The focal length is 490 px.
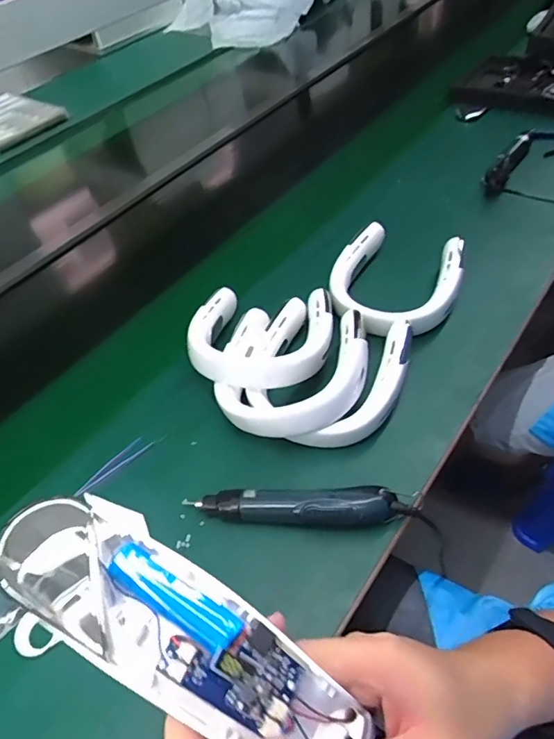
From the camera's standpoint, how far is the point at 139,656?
0.22 metres

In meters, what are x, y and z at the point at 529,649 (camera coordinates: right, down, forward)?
(0.156, 0.173, 0.300)

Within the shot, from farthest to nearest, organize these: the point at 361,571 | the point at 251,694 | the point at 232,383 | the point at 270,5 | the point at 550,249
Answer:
1. the point at 270,5
2. the point at 550,249
3. the point at 232,383
4. the point at 361,571
5. the point at 251,694

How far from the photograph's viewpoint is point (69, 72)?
2.08 meters

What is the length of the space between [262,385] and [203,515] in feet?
0.57

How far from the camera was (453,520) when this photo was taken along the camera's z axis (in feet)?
4.83

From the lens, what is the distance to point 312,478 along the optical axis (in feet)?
2.01

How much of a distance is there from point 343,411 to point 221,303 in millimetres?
257

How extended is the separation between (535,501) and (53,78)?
8.030ft

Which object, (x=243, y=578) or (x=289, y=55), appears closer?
(x=243, y=578)

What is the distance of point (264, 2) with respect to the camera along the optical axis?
1783 mm

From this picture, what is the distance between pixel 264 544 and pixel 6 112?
1.55m

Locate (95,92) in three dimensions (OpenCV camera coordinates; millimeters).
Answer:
(-795, -1214, 2127)

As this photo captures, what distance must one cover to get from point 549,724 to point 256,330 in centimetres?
50.8

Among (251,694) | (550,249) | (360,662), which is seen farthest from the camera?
(550,249)

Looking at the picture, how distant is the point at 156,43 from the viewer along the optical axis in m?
1.86

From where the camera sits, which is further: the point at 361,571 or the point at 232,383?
the point at 232,383

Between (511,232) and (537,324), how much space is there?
0.34 meters

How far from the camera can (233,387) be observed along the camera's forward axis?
24.13 inches

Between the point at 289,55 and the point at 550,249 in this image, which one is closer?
the point at 550,249

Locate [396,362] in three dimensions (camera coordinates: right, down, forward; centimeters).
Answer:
(14.9, -0.9, 60.6)

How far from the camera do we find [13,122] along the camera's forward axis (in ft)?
4.65

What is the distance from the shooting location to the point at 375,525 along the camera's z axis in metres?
0.52
